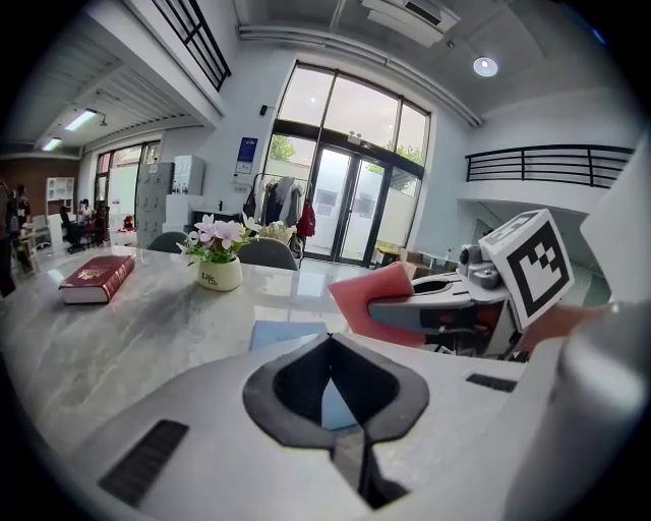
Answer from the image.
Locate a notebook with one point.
(284, 333)
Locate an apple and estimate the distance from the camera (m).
I don't see an apple.
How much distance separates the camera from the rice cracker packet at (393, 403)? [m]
I can't see the rice cracker packet here.
